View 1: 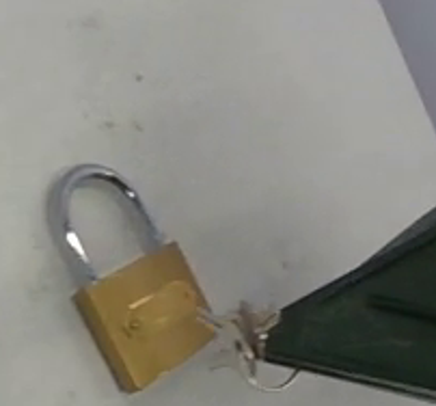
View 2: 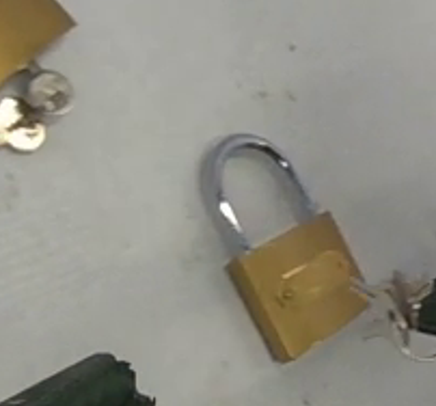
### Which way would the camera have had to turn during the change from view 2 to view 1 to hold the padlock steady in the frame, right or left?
Left.

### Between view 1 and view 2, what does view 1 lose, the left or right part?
Left.

